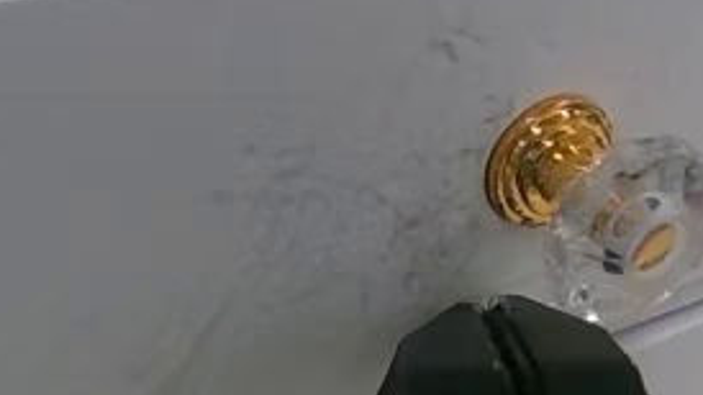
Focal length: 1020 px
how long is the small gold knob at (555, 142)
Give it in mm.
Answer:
13 millimeters
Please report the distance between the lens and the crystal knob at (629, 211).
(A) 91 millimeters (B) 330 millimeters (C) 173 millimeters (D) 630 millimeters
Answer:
(A) 91 millimeters
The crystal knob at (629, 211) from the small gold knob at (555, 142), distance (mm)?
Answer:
9 millimeters
